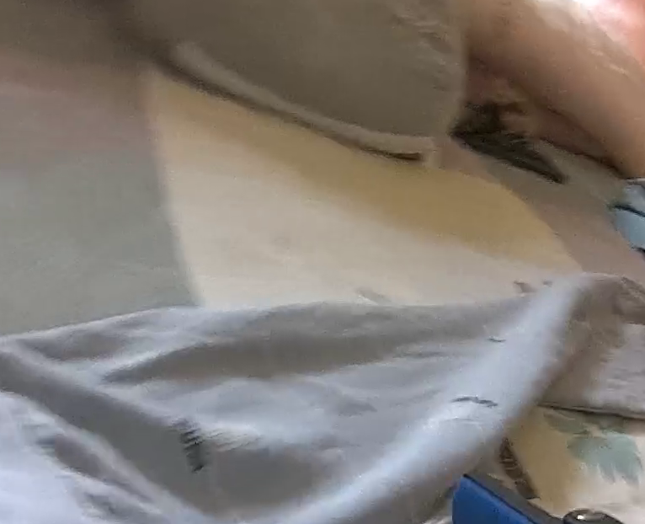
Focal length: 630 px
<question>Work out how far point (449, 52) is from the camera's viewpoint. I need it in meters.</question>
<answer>About 0.511m</answer>
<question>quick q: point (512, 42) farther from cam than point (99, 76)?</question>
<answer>Yes</answer>
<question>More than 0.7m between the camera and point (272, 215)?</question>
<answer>No</answer>
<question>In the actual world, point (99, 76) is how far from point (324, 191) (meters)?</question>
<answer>About 0.157m</answer>
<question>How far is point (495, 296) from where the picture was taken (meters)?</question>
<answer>About 0.361m</answer>
